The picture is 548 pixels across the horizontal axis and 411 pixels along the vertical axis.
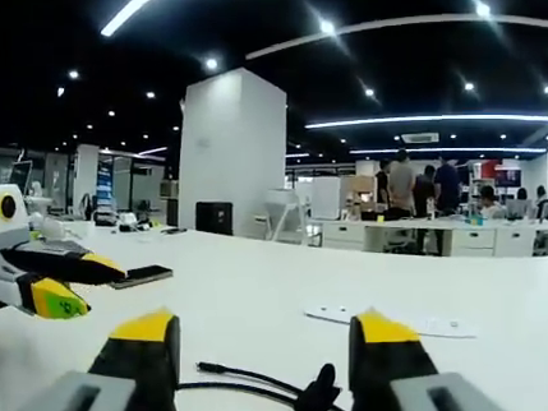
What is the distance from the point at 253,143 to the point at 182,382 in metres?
3.059

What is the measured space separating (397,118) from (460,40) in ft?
7.571

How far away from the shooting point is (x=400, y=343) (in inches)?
3.03

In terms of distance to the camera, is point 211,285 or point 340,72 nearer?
point 211,285

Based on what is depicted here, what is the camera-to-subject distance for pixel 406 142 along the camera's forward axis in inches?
208.45

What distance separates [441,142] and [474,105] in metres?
1.605

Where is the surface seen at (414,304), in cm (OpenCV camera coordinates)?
(27.3, 19.6, 44.7)

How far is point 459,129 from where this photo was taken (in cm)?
465.8

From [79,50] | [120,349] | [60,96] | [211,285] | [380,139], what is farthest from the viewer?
[380,139]

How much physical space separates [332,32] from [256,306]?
2738 mm

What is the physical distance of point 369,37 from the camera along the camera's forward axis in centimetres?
253.0

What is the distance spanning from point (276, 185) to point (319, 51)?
184.6 cm

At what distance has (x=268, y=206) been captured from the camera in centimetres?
270.4

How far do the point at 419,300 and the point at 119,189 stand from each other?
5.423 m

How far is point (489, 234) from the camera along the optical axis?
164.4 centimetres

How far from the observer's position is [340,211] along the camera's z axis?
8.114 feet

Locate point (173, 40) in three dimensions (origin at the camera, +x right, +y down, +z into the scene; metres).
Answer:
(-1.160, -1.907, 2.521)

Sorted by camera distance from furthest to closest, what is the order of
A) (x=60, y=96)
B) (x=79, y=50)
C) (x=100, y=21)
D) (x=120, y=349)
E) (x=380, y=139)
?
(x=380, y=139)
(x=60, y=96)
(x=79, y=50)
(x=100, y=21)
(x=120, y=349)

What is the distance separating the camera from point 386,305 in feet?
1.509

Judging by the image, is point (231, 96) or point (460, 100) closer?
point (231, 96)

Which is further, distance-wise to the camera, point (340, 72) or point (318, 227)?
point (340, 72)

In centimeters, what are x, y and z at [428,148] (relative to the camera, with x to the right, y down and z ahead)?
(355.8, -123.7, 533.1)

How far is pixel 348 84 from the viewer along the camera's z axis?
3.667 metres
